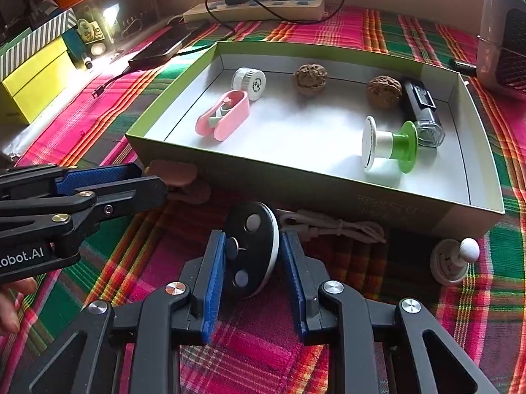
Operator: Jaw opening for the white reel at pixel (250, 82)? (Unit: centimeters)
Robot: 2.9 cm
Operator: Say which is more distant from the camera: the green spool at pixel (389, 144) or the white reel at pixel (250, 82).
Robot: the white reel
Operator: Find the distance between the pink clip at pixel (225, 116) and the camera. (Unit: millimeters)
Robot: 187 mm
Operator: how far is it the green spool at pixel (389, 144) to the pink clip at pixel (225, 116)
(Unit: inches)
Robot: 4.5 in
